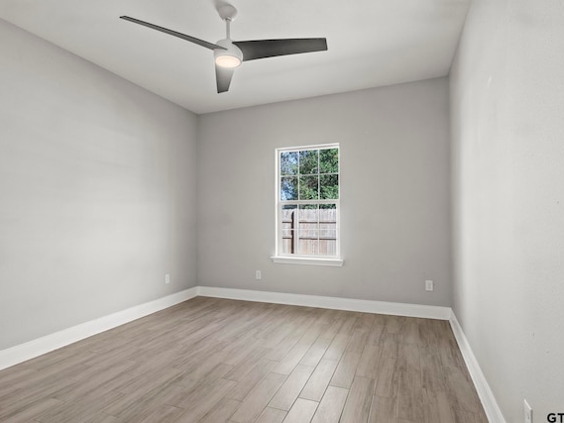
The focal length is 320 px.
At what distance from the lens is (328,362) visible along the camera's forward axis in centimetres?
271

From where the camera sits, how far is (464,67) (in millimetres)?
2742

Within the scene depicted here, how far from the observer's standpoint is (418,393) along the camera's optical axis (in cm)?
222

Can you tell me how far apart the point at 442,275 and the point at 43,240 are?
4192mm

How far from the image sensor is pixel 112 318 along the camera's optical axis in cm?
360

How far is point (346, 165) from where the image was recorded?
168 inches

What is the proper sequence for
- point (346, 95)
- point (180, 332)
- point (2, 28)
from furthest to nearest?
point (346, 95), point (180, 332), point (2, 28)

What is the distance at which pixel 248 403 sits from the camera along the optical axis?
211cm

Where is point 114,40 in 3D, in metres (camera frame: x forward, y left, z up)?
(2.99, 1.55, 1.59)

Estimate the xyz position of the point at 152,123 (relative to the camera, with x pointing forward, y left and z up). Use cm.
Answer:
(426, 171, 116)

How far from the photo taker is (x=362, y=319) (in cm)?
380

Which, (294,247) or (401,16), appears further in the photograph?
(294,247)

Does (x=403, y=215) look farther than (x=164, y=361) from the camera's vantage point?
Yes

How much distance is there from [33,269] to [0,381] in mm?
887

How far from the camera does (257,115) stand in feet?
15.6

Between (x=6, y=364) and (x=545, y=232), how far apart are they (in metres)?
3.72

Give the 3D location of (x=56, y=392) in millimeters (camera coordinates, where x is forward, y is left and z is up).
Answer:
(2276, 1584, -1278)

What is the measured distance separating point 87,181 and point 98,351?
1683mm

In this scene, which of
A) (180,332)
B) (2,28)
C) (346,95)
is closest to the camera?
(2,28)

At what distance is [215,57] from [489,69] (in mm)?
1866

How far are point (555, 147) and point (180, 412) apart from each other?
2353mm

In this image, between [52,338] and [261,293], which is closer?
[52,338]

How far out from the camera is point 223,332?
344cm
